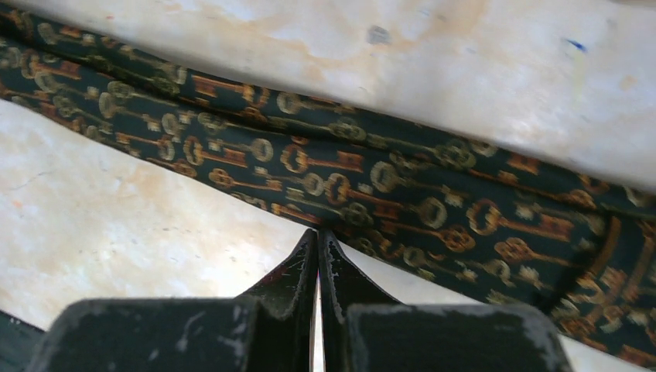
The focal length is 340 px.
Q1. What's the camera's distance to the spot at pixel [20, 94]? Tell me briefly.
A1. 16.2 cm.

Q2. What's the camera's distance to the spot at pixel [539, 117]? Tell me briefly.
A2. 10.7 cm.

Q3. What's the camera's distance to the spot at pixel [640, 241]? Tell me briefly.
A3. 10.4 cm.

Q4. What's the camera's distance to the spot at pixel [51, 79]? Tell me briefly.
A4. 15.4 cm.

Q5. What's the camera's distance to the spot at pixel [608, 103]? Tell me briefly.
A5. 10.0 cm.

